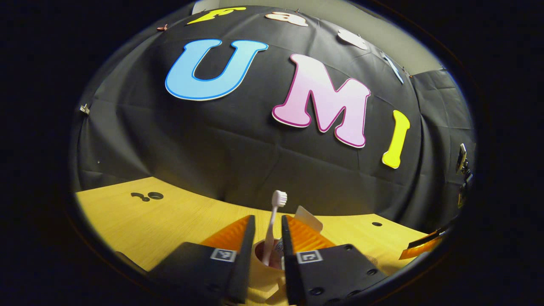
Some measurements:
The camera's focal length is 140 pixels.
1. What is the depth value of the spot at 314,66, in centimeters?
35.8
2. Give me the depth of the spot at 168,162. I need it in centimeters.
38.1
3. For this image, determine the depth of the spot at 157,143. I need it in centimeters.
35.6
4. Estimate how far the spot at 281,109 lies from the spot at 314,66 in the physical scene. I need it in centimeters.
23.6
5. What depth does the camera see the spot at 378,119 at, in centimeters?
41.9
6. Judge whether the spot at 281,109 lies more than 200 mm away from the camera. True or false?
true
